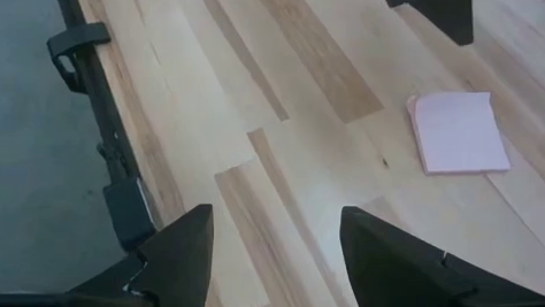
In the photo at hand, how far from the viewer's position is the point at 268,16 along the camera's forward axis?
410 mm

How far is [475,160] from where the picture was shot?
1.126ft

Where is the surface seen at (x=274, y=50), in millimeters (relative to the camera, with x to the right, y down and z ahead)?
(1, -107, 388)

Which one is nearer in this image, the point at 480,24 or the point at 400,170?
the point at 400,170

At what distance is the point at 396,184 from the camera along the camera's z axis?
0.329 m

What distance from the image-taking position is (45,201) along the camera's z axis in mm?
1092

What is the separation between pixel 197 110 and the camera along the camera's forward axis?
34.4 cm

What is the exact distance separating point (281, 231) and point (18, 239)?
1067 millimetres

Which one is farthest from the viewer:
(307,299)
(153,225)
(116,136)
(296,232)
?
(116,136)

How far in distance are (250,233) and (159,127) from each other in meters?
0.128

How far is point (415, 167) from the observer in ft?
1.115

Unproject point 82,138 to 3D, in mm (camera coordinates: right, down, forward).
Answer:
(-641, -50, 1203)

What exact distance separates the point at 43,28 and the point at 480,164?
1.604 m

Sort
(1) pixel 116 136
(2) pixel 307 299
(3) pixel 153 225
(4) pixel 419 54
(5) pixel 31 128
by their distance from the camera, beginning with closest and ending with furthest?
(3) pixel 153 225
(2) pixel 307 299
(1) pixel 116 136
(4) pixel 419 54
(5) pixel 31 128

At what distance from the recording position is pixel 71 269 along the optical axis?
1008 mm

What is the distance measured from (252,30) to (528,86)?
0.943 feet

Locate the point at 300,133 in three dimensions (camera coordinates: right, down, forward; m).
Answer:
(0.025, -0.018, 0.344)

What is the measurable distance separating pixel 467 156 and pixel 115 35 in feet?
1.186

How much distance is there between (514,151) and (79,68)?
1.380 feet

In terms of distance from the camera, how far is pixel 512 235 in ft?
1.046

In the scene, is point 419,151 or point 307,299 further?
point 419,151

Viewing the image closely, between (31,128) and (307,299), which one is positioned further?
(31,128)

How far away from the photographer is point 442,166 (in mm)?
338
